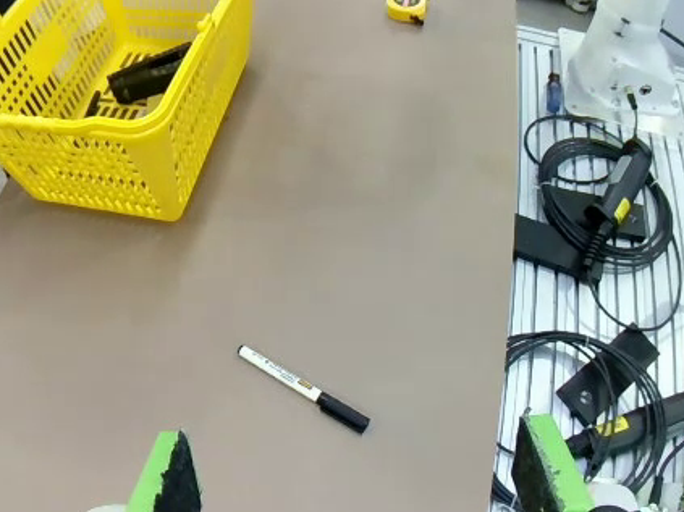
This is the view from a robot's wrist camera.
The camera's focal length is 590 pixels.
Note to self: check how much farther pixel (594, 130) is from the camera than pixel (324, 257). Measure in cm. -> 30.4 centimeters
